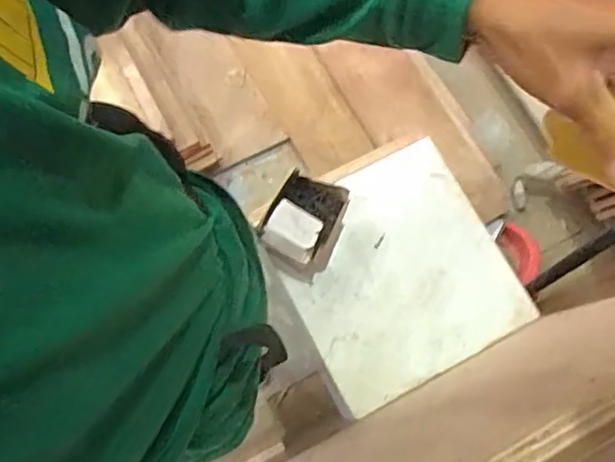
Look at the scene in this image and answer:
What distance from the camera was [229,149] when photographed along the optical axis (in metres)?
1.533

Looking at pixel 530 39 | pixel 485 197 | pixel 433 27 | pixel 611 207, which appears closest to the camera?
pixel 530 39

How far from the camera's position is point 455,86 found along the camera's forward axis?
161.6 cm

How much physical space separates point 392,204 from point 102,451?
2.503 feet

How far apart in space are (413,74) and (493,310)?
30.33 inches

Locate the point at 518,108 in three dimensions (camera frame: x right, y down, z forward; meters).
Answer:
(0.554, -0.320, 1.558)

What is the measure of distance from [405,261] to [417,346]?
13.9 centimetres

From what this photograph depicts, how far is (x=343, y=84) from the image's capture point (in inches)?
61.86

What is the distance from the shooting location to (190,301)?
15.94 inches

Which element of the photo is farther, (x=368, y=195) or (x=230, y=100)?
(x=230, y=100)

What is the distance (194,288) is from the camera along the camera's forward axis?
0.413 m

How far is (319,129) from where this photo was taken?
152.8 centimetres

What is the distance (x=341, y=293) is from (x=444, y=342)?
180 millimetres

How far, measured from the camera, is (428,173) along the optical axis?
3.311ft

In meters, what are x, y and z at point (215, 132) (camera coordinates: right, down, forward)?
(-0.238, -0.255, 1.534)

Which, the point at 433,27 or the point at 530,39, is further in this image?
the point at 433,27

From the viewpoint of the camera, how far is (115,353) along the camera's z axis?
30.4 centimetres

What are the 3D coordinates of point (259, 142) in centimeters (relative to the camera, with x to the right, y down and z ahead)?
(-12.4, -22.8, 153.5)

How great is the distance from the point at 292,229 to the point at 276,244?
0.116 ft

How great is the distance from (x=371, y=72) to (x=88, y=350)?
1.370 metres

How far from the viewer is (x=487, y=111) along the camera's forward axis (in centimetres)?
159.1

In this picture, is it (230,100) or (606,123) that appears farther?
(230,100)

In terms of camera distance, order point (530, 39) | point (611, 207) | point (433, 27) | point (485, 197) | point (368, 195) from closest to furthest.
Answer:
point (530, 39)
point (433, 27)
point (368, 195)
point (611, 207)
point (485, 197)
